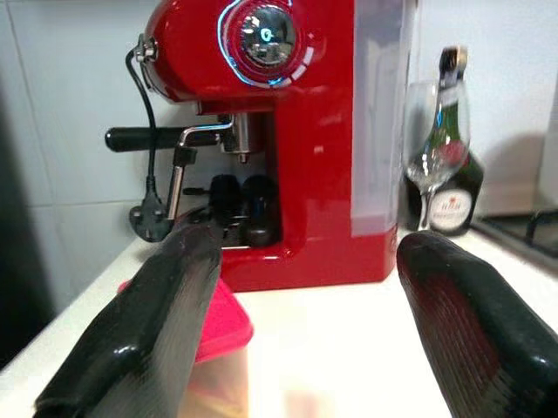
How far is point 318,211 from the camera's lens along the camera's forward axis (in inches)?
13.48

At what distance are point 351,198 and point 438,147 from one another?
19.2 cm

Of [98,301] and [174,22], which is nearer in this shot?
[174,22]

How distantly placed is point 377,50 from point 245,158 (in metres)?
0.183

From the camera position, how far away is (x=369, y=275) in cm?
36.6

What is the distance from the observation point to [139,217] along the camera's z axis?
385mm

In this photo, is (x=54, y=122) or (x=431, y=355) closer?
(x=431, y=355)

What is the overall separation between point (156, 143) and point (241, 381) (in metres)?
0.299

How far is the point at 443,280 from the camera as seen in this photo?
0.245 feet

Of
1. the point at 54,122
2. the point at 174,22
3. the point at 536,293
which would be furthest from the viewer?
the point at 54,122

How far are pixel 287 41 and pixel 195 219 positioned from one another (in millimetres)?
268

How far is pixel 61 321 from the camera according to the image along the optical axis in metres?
0.322

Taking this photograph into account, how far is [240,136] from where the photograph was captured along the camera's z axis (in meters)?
0.395

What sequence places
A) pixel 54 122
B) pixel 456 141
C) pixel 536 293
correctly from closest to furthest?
pixel 536 293 < pixel 456 141 < pixel 54 122

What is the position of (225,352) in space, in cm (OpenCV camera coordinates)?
(-2.7, 7.1, 17.2)

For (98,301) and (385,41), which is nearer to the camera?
(385,41)

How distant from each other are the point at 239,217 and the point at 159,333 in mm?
405

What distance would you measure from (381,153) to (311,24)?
0.428 feet

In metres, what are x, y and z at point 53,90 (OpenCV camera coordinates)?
(-0.341, -0.179, 0.524)

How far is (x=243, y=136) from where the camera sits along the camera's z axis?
1.297 feet

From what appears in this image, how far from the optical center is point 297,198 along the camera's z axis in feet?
1.115

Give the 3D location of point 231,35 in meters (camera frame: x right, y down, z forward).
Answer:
(-0.040, -0.144, 0.288)

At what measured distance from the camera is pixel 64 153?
548mm
